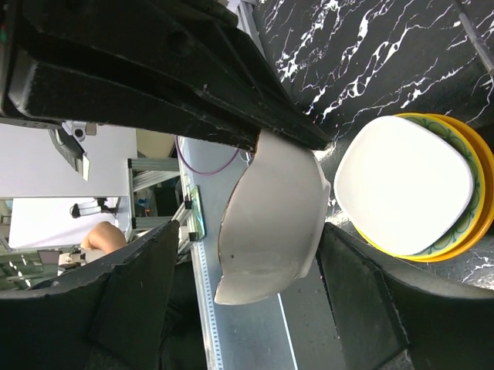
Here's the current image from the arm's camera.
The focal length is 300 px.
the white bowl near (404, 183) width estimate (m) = 0.102
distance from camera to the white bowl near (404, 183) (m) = 0.238
